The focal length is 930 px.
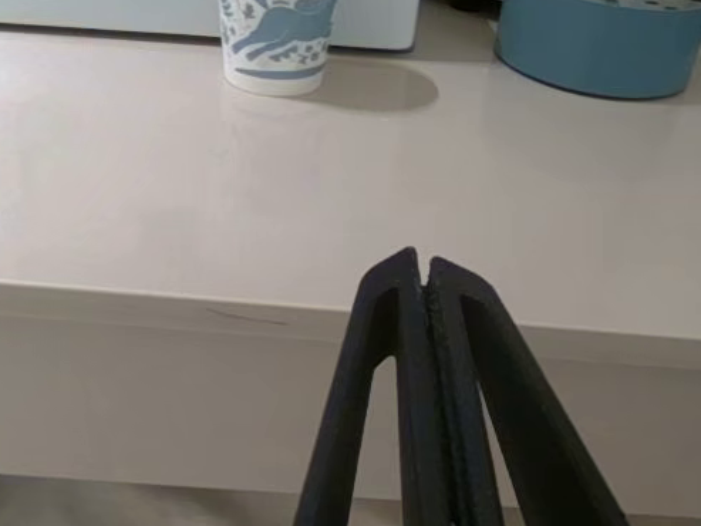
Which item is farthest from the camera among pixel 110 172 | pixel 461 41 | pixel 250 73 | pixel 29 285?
pixel 461 41

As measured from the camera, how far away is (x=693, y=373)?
35.0cm

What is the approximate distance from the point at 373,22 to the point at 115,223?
0.24 metres

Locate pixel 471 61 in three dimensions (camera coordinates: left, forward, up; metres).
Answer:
(-0.071, 0.557, 0.118)

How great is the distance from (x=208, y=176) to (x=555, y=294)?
15.6 centimetres

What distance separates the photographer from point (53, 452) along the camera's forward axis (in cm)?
37.7

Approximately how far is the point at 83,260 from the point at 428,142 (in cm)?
18.9

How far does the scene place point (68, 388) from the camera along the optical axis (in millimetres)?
354

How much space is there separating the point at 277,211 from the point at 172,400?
89 mm

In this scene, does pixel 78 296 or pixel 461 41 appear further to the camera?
pixel 461 41

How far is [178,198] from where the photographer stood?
38.7cm

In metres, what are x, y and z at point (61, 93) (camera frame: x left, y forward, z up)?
(0.142, 0.461, 0.083)

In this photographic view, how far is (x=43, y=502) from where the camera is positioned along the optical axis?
24.65 inches

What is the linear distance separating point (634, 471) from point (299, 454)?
140mm

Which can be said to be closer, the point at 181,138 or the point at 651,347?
the point at 651,347

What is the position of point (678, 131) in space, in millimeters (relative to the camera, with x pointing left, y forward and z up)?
(-176, 503, 70)

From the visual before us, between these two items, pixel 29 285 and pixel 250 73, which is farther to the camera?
pixel 250 73

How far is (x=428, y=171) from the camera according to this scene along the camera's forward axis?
1.415ft

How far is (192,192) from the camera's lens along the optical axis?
1.287ft

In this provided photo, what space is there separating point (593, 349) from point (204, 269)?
5.79 inches

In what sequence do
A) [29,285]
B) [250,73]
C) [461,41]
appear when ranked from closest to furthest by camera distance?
[29,285], [250,73], [461,41]

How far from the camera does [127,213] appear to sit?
371 millimetres

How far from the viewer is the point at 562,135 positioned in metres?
0.48
